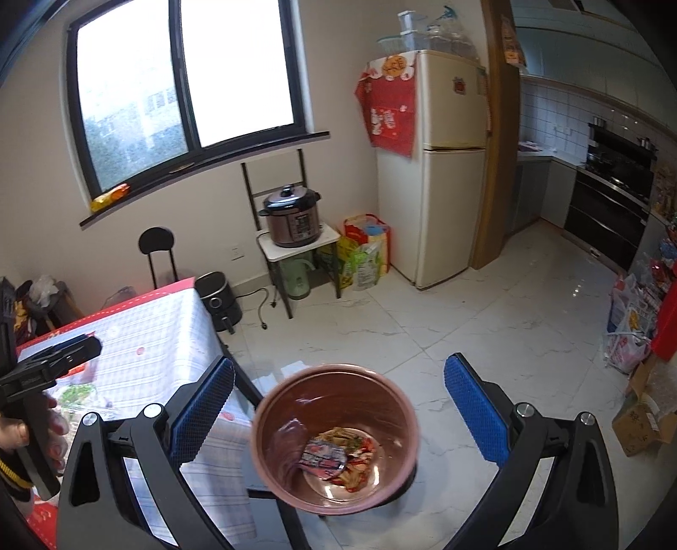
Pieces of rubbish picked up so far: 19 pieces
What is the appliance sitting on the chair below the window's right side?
An electric cooker
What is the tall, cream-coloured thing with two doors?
It is a refrigerator.
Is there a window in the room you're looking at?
Yes, there is.
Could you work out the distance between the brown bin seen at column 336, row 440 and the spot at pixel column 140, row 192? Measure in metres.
1.47 m.
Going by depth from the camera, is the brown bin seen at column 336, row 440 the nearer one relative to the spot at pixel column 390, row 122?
Yes.
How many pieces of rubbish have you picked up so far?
19 pieces
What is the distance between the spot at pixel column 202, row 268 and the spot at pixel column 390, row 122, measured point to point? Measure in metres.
1.40 m.
